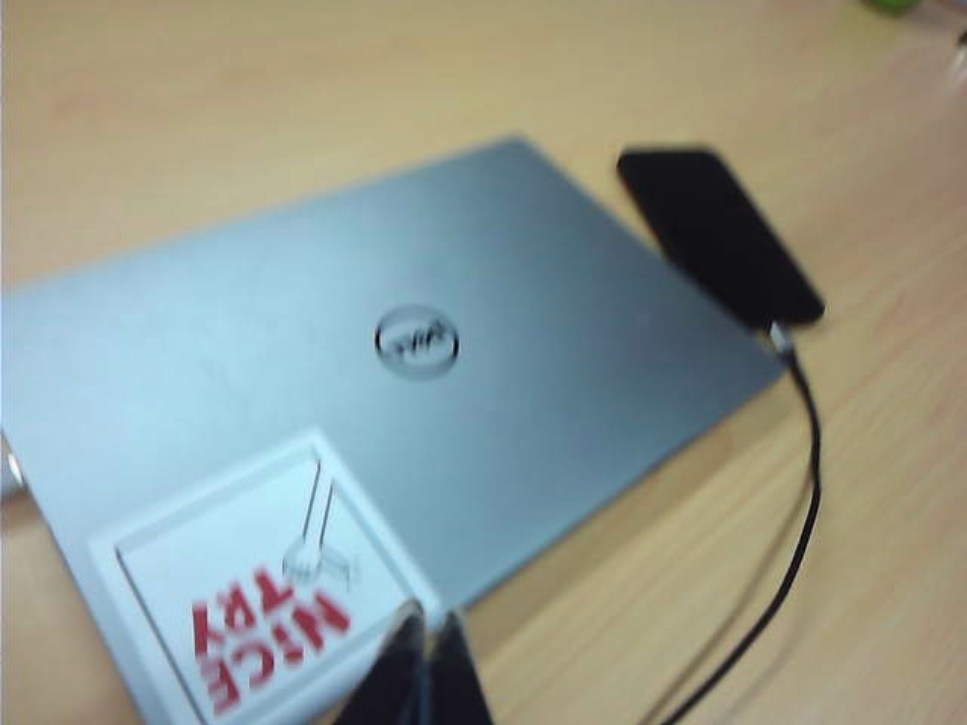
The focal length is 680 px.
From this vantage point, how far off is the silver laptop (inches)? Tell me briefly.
Maybe 13.0 inches.
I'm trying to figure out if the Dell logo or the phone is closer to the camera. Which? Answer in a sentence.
I'd say the Dell logo.
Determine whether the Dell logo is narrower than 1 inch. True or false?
false
